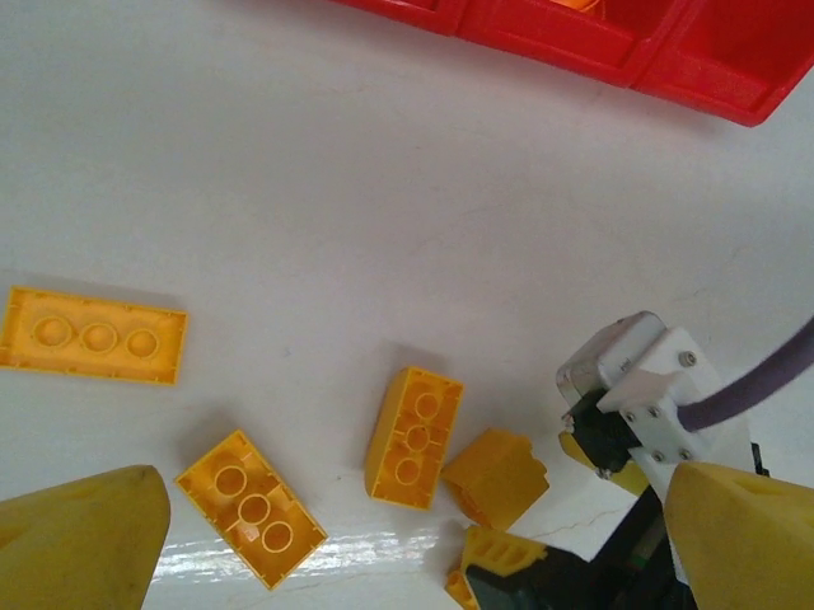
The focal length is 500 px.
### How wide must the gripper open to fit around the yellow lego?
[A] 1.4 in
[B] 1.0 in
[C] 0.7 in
[A]

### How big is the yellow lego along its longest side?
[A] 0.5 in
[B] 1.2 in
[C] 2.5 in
[C]

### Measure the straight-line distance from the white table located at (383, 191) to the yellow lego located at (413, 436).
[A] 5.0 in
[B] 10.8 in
[A]

